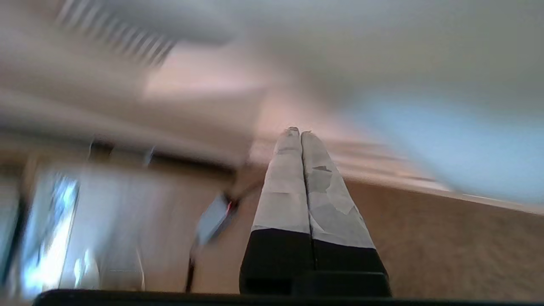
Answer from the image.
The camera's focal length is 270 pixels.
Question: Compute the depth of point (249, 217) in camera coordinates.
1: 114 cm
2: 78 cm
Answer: 1: 114 cm

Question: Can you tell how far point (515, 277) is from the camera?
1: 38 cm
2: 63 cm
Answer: 2: 63 cm

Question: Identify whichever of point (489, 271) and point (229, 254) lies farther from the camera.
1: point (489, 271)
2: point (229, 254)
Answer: 2: point (229, 254)

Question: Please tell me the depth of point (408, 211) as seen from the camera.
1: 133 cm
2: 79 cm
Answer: 2: 79 cm

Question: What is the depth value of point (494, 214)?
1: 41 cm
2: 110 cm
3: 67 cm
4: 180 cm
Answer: 3: 67 cm

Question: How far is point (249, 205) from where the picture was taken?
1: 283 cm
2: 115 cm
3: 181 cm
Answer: 2: 115 cm

